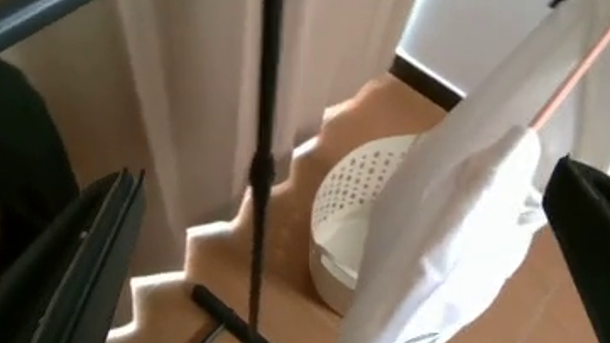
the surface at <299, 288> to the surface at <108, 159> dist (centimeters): 73.9
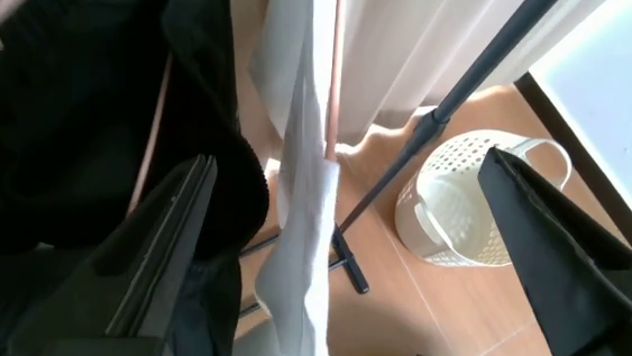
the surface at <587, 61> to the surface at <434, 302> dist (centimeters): 96.9
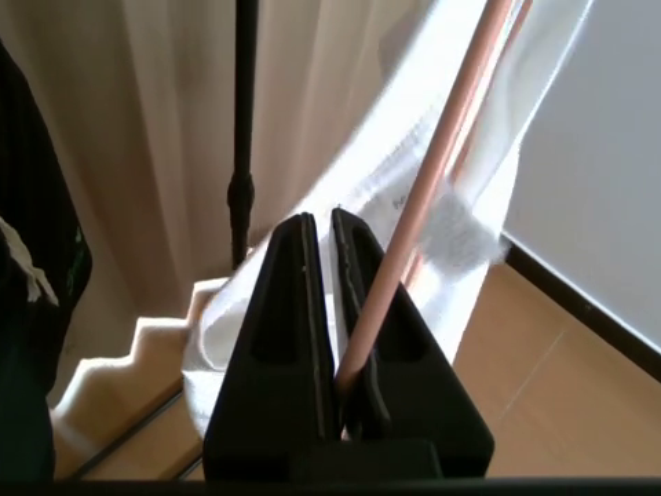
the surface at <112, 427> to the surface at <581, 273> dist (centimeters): 140.9
